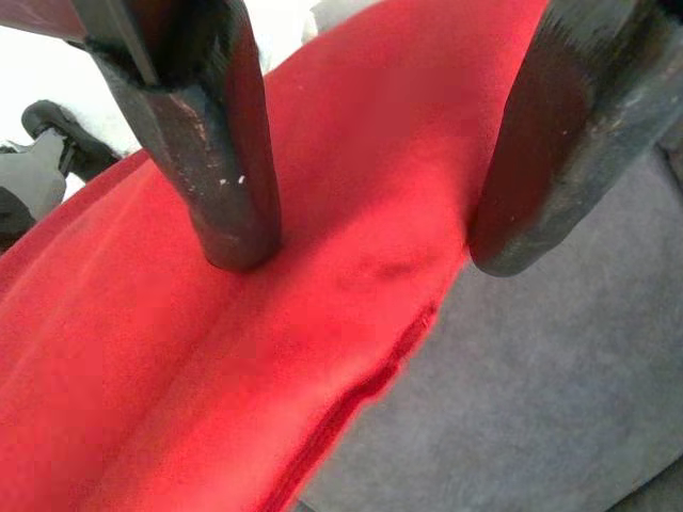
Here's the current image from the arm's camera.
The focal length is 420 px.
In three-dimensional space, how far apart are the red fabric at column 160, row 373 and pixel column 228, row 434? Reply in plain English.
Around 0.029 metres, point to point.
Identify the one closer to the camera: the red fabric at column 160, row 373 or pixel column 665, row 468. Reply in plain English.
That's the red fabric at column 160, row 373.
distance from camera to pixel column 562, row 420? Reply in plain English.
Roughly 0.429 metres from the viewpoint.
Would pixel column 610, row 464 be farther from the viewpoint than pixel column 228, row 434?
yes
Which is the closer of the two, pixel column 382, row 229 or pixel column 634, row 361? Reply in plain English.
That's pixel column 382, row 229.
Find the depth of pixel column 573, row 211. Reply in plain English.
Maybe 0.067 metres.
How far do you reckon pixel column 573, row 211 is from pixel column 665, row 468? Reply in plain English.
Estimated: 0.626 metres.
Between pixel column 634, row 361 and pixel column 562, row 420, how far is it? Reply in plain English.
Close to 0.093 metres.
